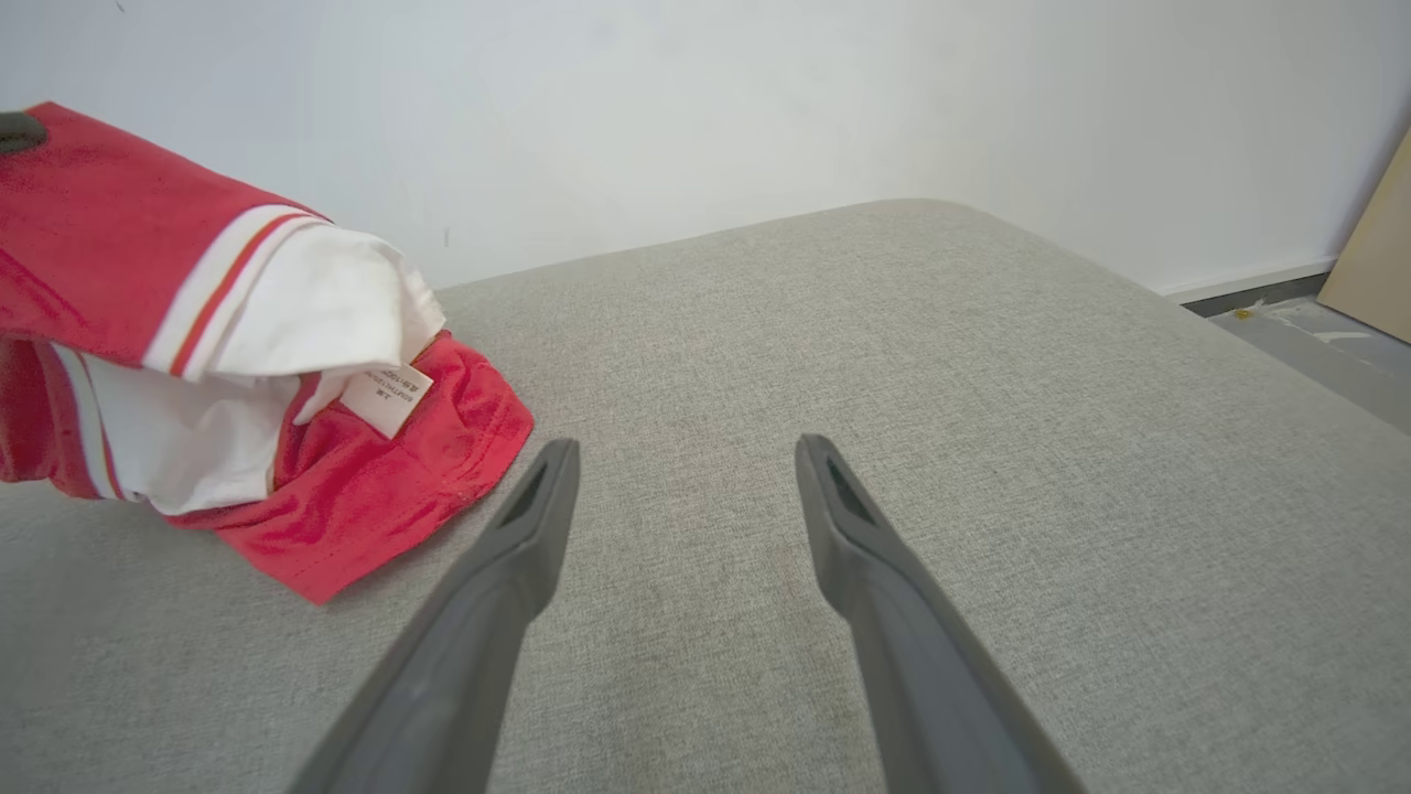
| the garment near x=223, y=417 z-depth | 19.3cm |
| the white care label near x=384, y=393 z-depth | 20.8cm |
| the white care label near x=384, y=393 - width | 2.3cm |
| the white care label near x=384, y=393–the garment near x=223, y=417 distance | 5.5cm |
